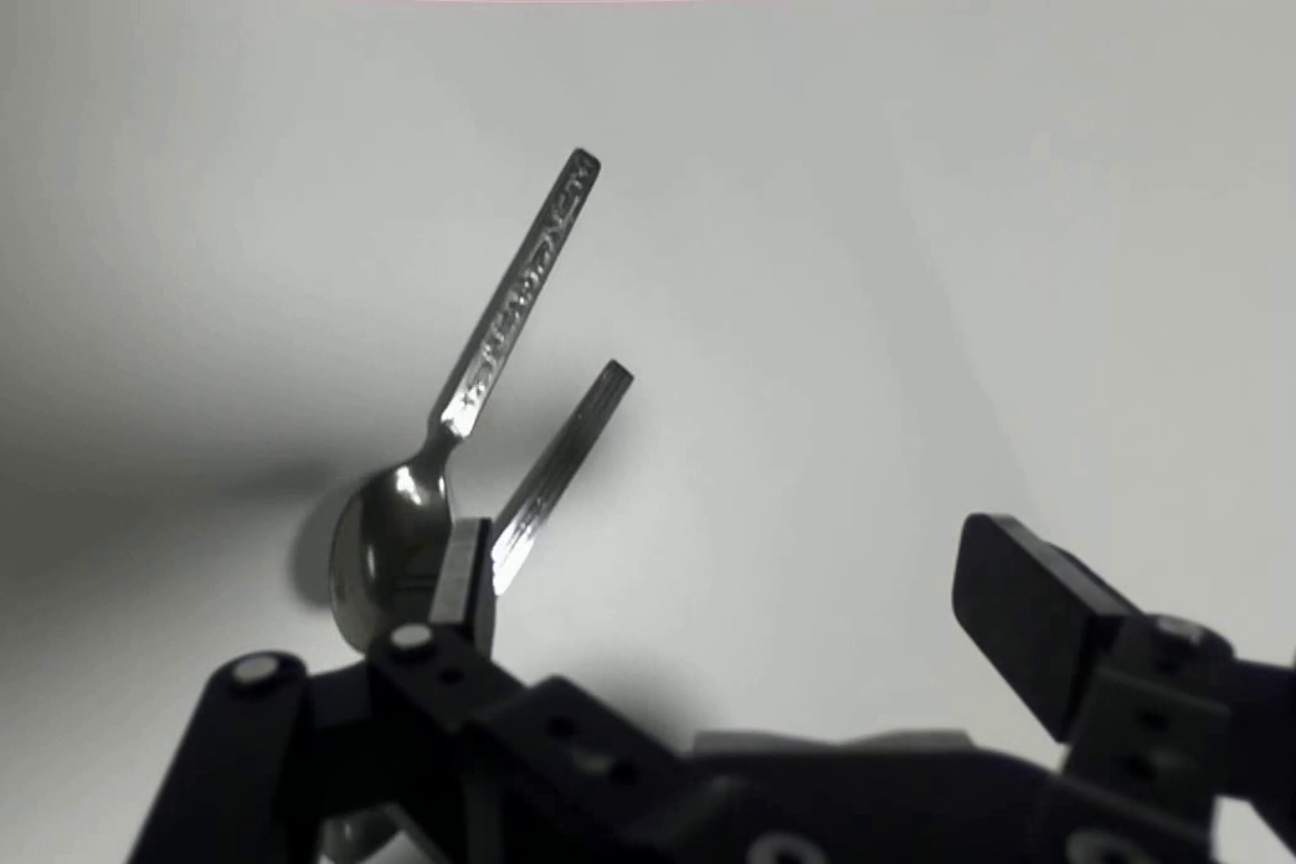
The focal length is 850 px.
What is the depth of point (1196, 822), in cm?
7.5
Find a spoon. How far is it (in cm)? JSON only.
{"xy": [394, 525], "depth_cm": 19.1}
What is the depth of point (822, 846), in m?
0.071
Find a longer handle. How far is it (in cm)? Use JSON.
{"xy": [482, 361], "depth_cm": 20.7}
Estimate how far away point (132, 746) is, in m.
0.185
